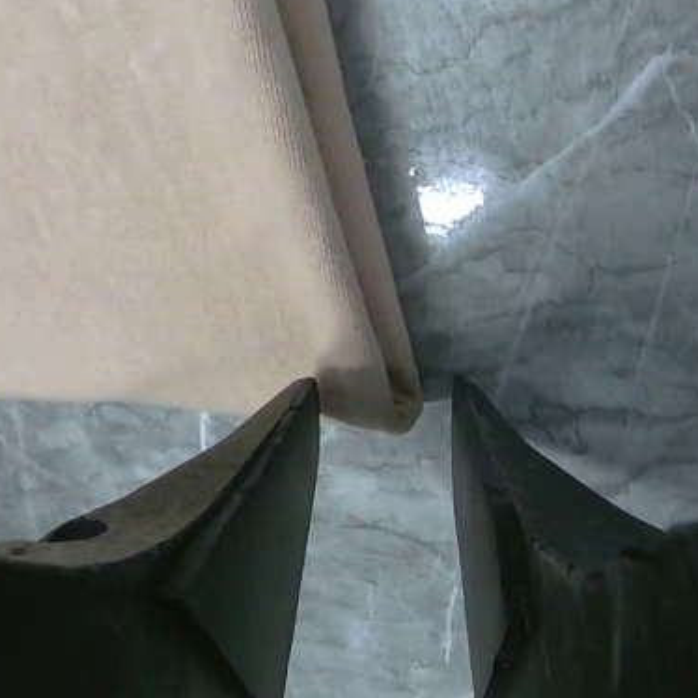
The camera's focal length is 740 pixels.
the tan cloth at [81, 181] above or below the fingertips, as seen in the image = Above.
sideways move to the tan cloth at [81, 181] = 7 cm left.
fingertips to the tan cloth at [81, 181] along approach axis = 4 cm.
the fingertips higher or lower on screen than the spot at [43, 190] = Lower.
